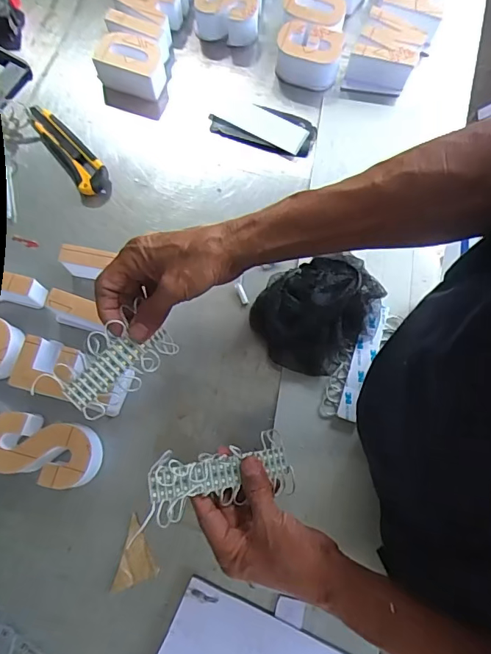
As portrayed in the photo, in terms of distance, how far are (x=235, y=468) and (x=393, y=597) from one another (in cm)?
16.2

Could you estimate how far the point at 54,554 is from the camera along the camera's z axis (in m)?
0.482

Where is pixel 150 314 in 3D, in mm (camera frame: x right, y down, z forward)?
(-83, -11, 401)

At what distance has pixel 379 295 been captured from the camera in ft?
1.726

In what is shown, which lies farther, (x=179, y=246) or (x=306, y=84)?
(x=306, y=84)

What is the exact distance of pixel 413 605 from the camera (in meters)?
0.347

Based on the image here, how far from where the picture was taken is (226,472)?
0.424 meters

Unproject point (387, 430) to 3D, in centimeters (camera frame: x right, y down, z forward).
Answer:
(11.4, 8.4, 37.2)

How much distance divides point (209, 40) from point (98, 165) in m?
0.250

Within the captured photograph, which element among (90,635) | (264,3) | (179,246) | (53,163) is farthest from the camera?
(264,3)

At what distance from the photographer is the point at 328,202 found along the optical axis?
368 mm

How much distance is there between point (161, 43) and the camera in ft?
2.009

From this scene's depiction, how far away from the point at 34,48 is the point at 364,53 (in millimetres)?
452

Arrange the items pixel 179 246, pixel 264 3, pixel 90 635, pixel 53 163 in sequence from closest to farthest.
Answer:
pixel 179 246 → pixel 90 635 → pixel 53 163 → pixel 264 3

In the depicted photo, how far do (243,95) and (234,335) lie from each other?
333mm

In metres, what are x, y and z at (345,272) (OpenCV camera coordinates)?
(0.113, -0.061, 0.520)

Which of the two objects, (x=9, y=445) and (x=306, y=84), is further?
(x=306, y=84)

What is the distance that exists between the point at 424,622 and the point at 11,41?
81.3cm

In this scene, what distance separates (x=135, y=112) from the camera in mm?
626

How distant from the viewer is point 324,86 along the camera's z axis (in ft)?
2.070

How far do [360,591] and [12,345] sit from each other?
428 millimetres

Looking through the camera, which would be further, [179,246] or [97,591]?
[97,591]

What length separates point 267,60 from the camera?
64.4 cm
